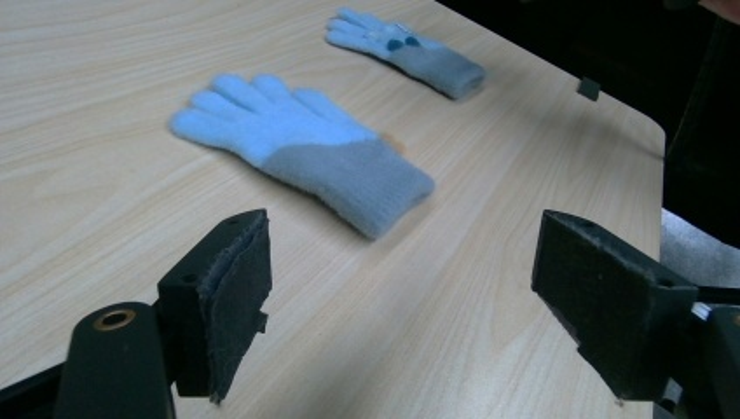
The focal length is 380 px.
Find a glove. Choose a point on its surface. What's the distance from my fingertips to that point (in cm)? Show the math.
Where the fingertips would meet: pixel (402, 234), depth ~ 11.4 cm
Glove: pixel (283, 128), depth ~ 19.8 cm
Ahead = object depth - fingertip depth = 19.8 - 11.4 = 8.4 cm
Right of the fingertips ~ -5.5 cm
Down from the fingertips ~ -5.0 cm
Distance = sqrt(ahead**2 + right**2 + down**2) = sqrt(8.4**2 + (-5.5)**2 + (-5.0)**2) = 11.2 cm
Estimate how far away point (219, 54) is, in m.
0.25
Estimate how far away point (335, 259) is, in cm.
16.7
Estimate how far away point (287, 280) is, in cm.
15.3
